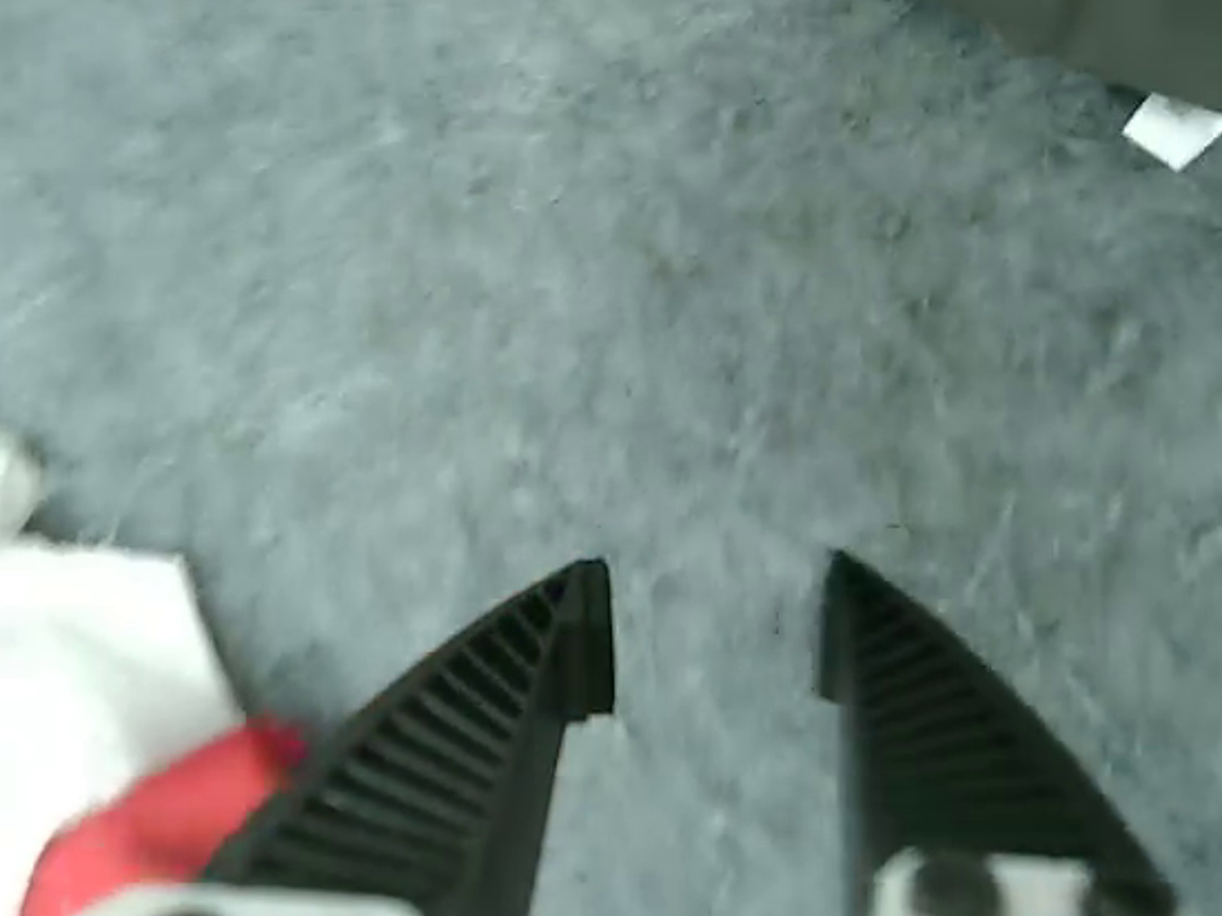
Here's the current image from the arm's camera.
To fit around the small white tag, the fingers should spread 1.7 cm.
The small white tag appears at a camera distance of 22.2 cm.
